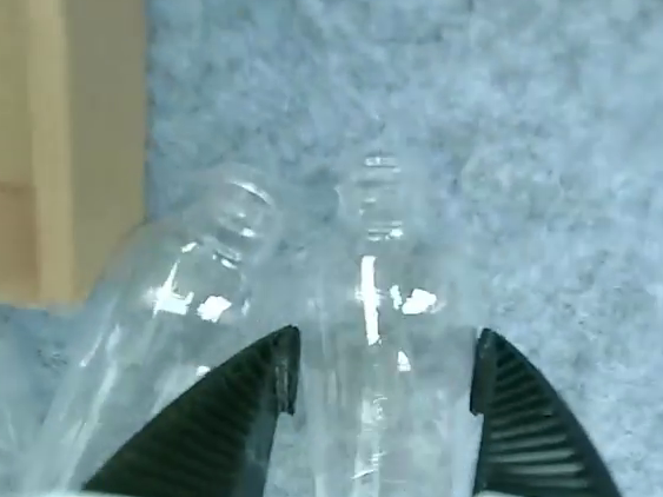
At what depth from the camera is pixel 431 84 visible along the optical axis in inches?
4.56

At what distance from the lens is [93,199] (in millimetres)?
102

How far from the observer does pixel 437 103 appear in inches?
4.63

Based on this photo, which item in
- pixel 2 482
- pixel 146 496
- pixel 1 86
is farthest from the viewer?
pixel 2 482

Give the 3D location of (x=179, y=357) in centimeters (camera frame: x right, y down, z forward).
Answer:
(-4.4, 3.2, 15.6)

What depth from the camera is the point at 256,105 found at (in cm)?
12.1

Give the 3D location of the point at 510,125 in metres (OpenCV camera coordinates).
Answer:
(0.040, -0.028, 0.119)

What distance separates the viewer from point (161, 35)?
0.116 metres

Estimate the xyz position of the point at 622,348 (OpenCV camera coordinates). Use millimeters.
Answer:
(79, 27, 143)

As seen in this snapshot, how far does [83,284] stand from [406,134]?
7.5 cm

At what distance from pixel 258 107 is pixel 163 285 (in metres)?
0.056

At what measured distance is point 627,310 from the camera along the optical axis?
0.451ft

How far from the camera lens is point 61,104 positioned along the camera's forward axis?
83 millimetres

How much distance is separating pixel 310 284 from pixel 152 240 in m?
0.042

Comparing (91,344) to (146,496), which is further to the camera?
(91,344)

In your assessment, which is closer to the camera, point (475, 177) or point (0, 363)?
point (475, 177)

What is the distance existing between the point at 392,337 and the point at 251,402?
47 mm

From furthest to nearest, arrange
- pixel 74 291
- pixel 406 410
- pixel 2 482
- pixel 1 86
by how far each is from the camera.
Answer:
pixel 2 482
pixel 406 410
pixel 1 86
pixel 74 291

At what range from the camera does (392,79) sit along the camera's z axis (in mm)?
116

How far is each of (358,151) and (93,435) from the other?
12.7cm

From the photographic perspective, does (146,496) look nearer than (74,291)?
Yes

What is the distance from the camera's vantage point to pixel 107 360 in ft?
0.520
